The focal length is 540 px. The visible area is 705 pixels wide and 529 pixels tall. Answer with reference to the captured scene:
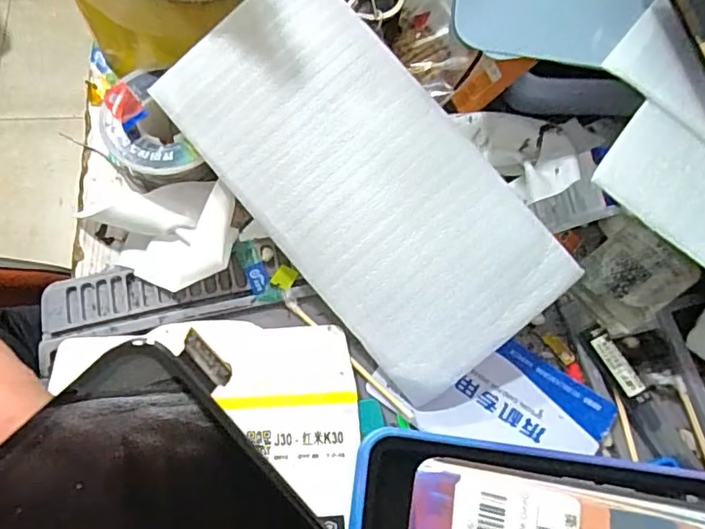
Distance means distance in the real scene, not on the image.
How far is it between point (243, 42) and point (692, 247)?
0.181m

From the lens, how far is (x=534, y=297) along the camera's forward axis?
0.701 ft

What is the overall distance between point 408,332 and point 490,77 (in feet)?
0.393

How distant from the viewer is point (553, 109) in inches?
9.74

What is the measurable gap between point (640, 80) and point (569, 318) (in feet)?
0.301

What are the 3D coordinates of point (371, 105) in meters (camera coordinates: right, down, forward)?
(0.007, -0.062, 0.219)

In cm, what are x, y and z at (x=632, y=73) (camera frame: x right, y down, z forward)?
(10.0, -6.8, 20.6)

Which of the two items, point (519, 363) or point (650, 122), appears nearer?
point (650, 122)

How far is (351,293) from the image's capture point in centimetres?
21.2

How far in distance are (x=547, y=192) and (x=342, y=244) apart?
0.278 ft

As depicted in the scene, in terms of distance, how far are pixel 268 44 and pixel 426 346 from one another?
0.135 m

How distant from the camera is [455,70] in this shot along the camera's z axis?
247 mm

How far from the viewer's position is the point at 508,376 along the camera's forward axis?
8.84 inches

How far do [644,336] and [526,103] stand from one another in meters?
0.111

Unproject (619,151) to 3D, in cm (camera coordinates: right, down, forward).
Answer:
(9.1, -3.8, 19.5)

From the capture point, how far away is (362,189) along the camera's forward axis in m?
0.214

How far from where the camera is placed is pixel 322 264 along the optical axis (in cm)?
21.2

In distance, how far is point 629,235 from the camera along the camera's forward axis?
21.8 centimetres

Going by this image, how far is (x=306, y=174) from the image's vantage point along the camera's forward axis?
0.214 meters

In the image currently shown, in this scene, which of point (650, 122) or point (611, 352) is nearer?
point (650, 122)

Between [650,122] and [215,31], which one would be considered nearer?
[650,122]
